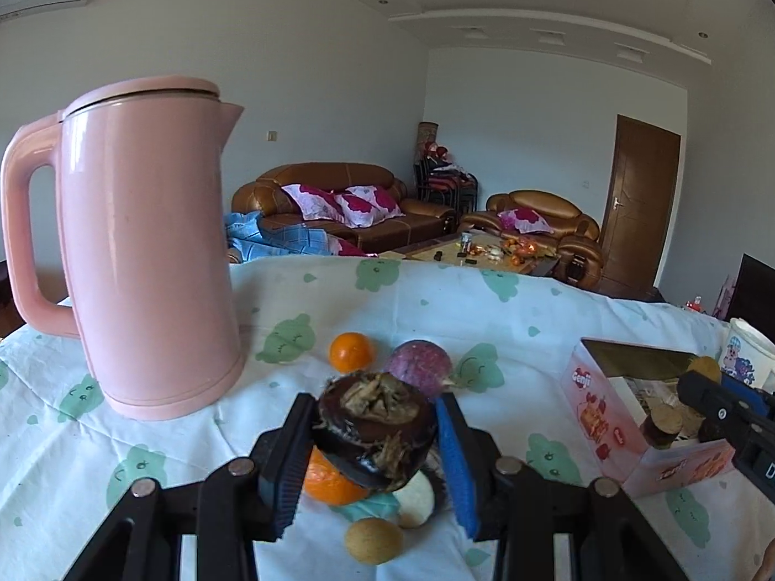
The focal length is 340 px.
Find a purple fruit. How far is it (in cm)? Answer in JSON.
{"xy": [419, 363], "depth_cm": 23.4}
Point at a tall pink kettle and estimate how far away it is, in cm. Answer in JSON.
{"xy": [134, 154], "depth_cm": 14.4}
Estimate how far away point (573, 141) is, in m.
3.223
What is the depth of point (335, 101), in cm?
285.5
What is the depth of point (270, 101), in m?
2.320
